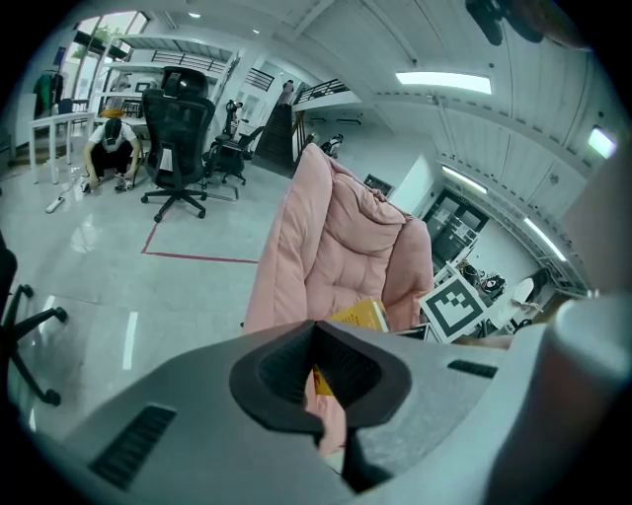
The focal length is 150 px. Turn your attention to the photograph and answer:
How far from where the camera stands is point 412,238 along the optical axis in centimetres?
56.2

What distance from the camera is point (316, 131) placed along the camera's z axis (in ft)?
16.11

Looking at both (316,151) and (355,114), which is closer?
(316,151)

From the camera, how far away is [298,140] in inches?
177.66

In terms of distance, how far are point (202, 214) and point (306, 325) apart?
4.952 feet

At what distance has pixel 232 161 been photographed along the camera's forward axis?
143.7cm

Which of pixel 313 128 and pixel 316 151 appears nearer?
pixel 316 151

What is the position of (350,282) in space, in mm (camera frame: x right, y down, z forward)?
(133, 122, 533)

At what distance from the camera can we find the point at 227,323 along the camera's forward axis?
67.9cm

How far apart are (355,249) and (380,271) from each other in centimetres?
15.3

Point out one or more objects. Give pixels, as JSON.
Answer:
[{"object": "book", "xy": [360, 317]}]

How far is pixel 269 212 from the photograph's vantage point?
1902mm

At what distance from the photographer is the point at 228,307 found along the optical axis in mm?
748

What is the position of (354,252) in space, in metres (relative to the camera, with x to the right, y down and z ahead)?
(0.148, 0.009, 0.539)

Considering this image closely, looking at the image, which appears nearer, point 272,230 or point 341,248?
point 272,230

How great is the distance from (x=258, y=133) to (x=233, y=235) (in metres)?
1.32

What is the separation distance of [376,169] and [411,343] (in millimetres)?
4317

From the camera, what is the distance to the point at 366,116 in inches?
128.64
